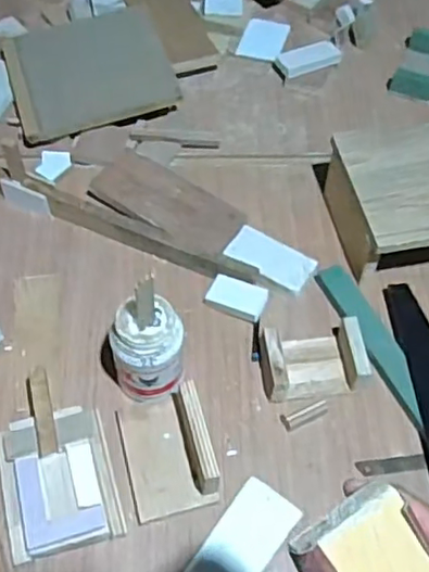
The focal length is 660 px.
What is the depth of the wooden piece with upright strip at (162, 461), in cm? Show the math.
Opposite edges: (151, 402), (181, 513)
Real size: about 12.5 cm
Size in pixels = sqrt((181 - 151)^2 + (513 - 402)^2) = 115 px
Distance = focal length * real size / size in pixels = 660 * 12.5 / 115 = 71.7 cm
